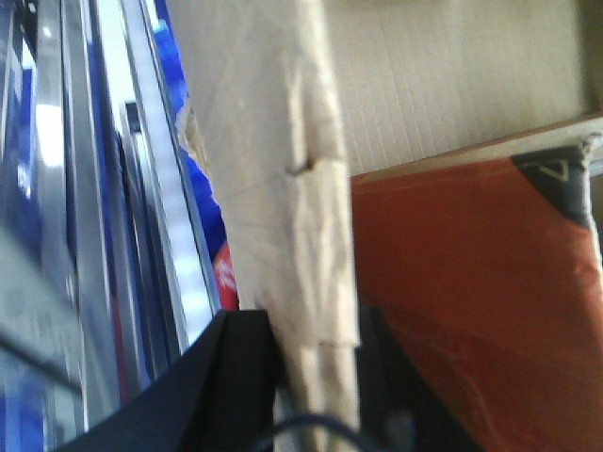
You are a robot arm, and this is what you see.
depth of pixel [269, 87]
In cm, please.
=> 8.0 centimeters or so.
Which is the far one, pixel [555, 396] or the box at pixel [272, 169]?
=> Pixel [555, 396] is further away.
How far from the camera would you say pixel [402, 343] is (cm)?
=> 20.6 centimeters or so.
What is the true 3D distance from the box at pixel [272, 169] to pixel [543, 56] (cm)?
=> 31.0 centimeters
